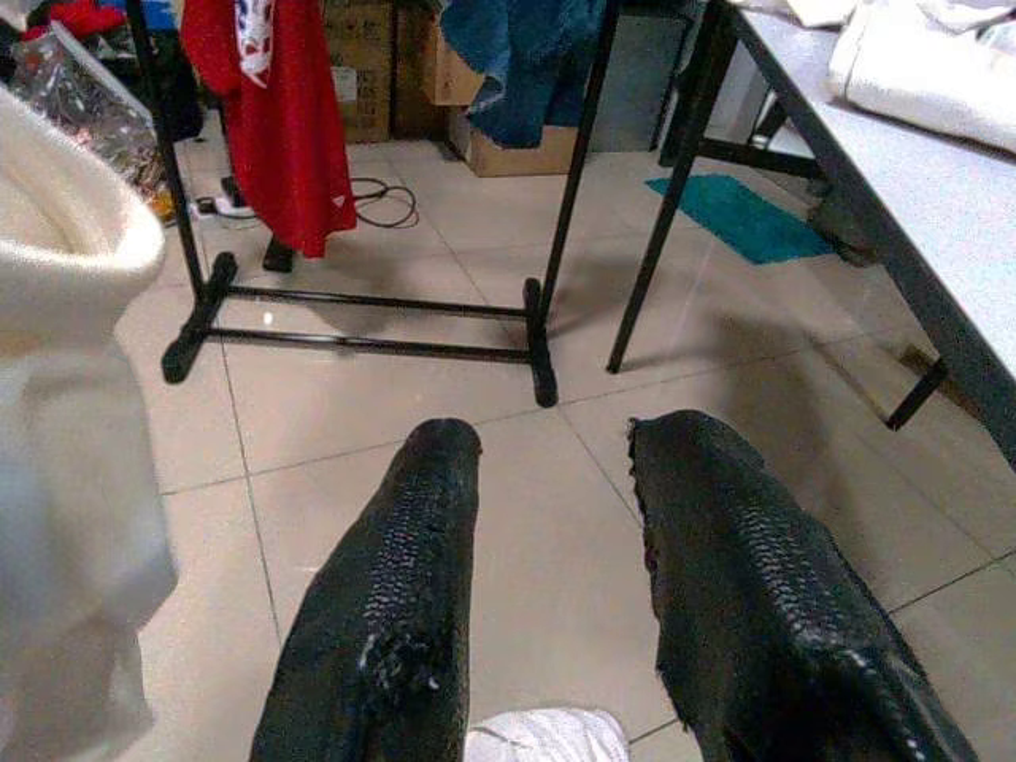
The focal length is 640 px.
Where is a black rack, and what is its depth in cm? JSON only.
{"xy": [216, 289], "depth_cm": 118.3}
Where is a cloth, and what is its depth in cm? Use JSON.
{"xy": [283, 123], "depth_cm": 92.9}
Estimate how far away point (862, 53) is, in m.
0.39
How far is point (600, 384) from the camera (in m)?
1.16
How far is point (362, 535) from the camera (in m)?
0.07
